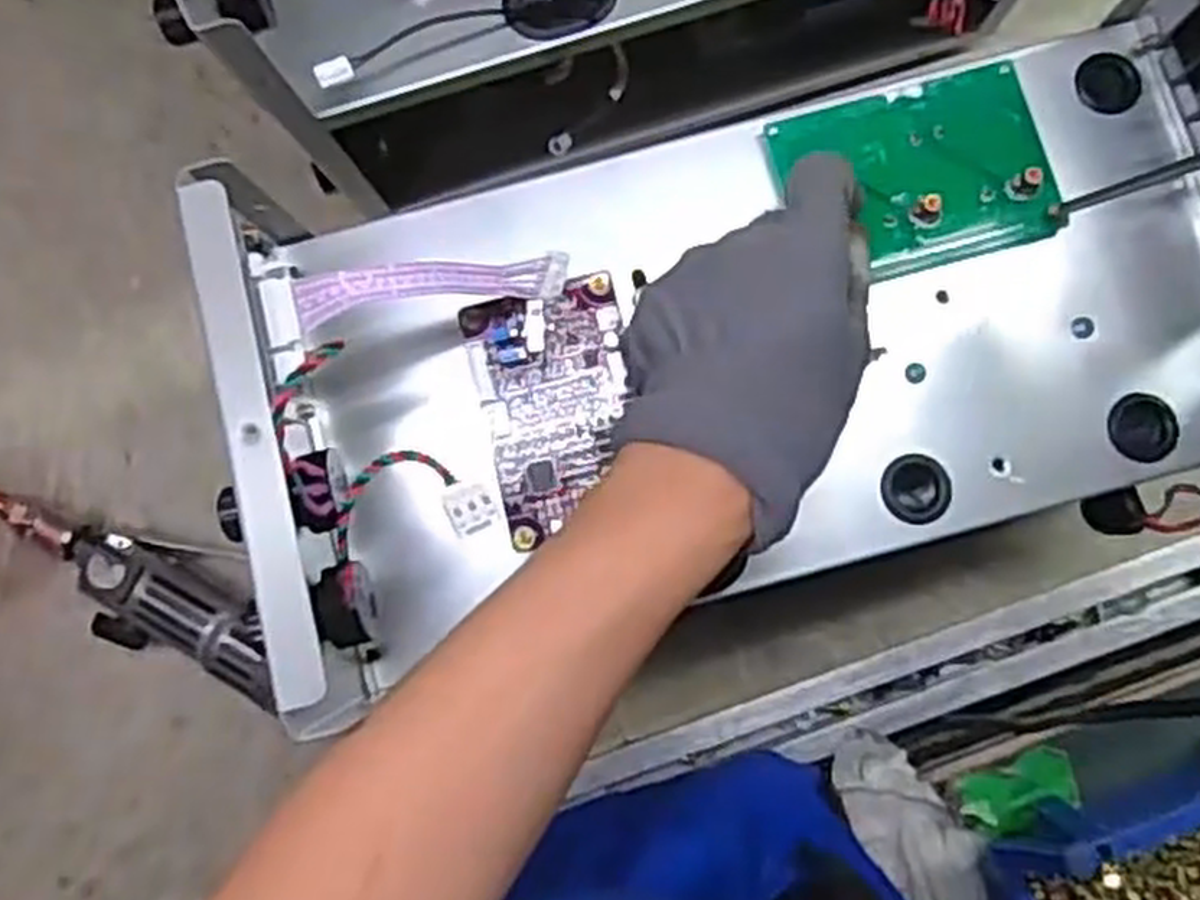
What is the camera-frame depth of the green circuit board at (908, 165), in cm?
44.1
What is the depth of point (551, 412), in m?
0.406
